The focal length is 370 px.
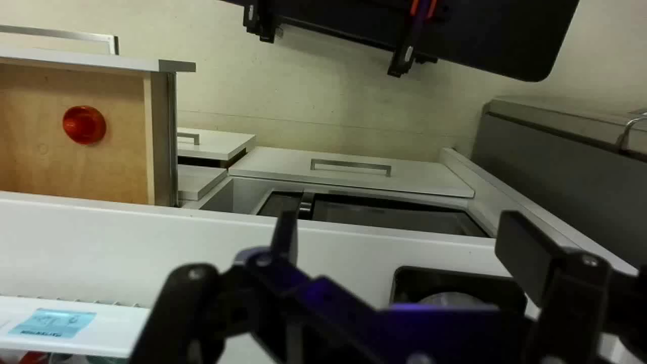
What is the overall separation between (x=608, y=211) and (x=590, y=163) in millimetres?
126

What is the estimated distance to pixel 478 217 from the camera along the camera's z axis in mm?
974

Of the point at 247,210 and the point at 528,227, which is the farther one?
the point at 247,210

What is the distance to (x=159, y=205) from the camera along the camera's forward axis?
0.717 metres

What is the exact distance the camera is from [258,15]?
50.7 cm

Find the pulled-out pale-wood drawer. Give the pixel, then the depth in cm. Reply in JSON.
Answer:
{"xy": [121, 169], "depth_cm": 76.4}

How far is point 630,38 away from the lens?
4.426ft

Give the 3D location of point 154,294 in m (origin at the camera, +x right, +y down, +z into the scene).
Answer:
(-0.301, 0.196, 0.652)

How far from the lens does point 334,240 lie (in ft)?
1.951

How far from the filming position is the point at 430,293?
0.580 m

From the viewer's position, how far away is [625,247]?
71.6cm

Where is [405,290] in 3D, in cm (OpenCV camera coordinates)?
(12.5, 16.8, 58.4)

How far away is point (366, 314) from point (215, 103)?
1.519m

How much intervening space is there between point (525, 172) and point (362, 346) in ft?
3.860

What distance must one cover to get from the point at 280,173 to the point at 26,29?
0.616m

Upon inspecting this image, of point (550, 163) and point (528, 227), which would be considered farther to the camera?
point (550, 163)

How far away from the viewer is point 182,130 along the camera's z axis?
1.389 m

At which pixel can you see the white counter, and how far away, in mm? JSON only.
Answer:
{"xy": [126, 242], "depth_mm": 625}

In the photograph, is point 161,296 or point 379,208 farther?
point 379,208
